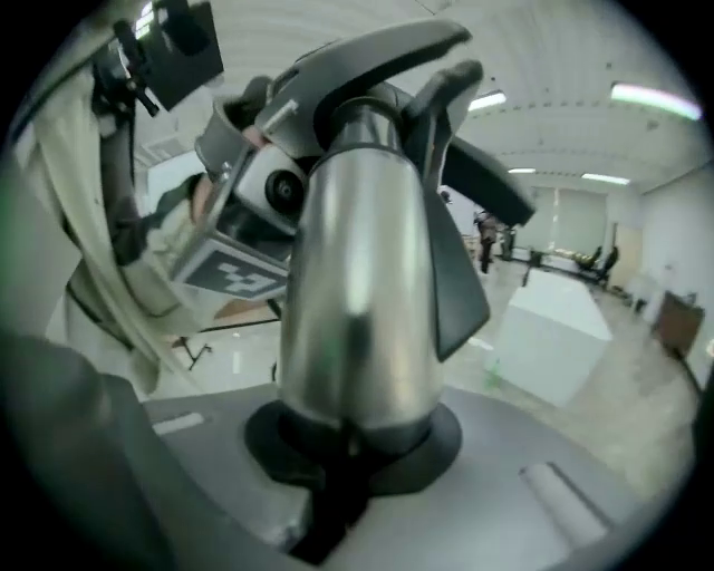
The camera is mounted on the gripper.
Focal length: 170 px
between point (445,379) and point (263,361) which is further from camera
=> point (263,361)
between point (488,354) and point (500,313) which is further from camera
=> point (500,313)
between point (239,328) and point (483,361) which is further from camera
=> point (239,328)
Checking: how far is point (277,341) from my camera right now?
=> around 1.47 m
